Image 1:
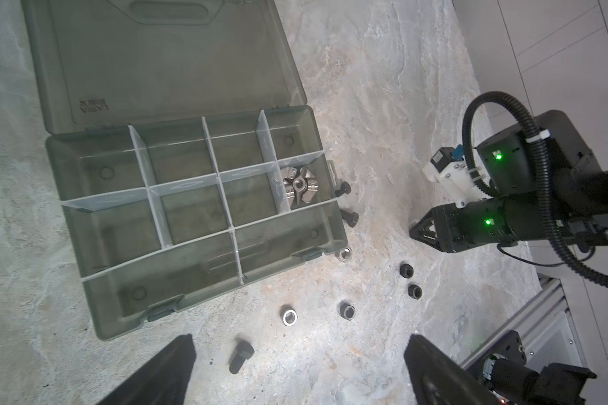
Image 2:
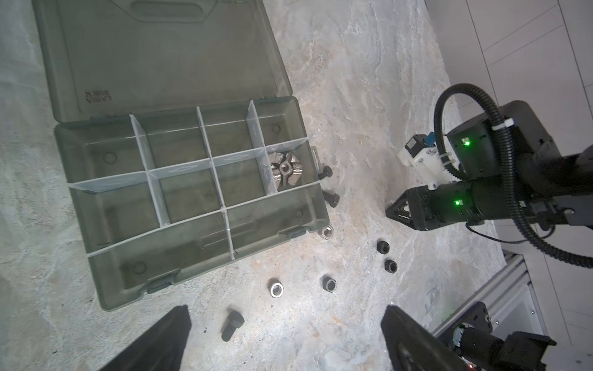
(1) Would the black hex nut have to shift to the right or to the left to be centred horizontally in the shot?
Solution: left
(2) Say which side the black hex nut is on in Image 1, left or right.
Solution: right
